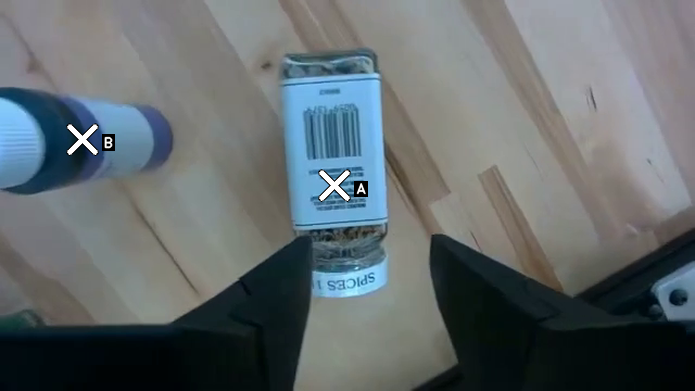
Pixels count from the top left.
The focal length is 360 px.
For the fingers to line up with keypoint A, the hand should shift 1.6 cm to the left.
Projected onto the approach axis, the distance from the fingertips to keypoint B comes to 2.4 cm.
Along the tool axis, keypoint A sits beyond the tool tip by 4.6 cm.
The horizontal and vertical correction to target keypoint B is 10.2 cm to the left and 3.0 cm up.
